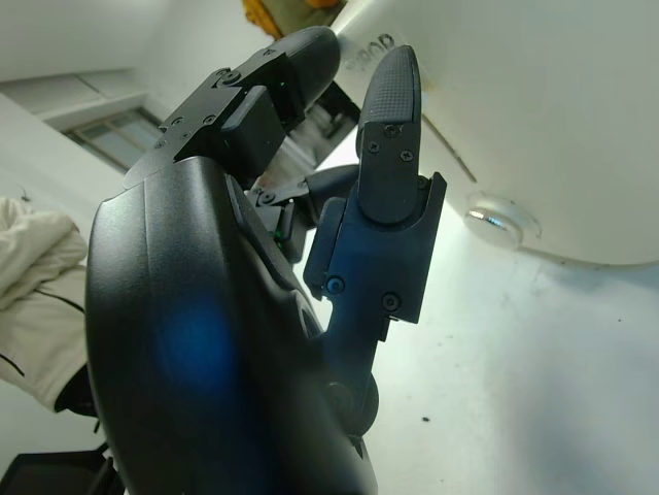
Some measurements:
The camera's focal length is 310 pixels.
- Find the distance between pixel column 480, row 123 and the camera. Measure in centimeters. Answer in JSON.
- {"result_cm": 12.6}
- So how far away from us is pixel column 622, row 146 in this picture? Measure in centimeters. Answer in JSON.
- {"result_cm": 10.5}
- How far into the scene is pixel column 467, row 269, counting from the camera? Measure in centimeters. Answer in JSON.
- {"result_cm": 23.0}
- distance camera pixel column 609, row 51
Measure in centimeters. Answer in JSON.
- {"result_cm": 8.3}
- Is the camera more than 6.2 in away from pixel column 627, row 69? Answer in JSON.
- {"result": false}
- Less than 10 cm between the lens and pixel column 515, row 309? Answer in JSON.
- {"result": false}
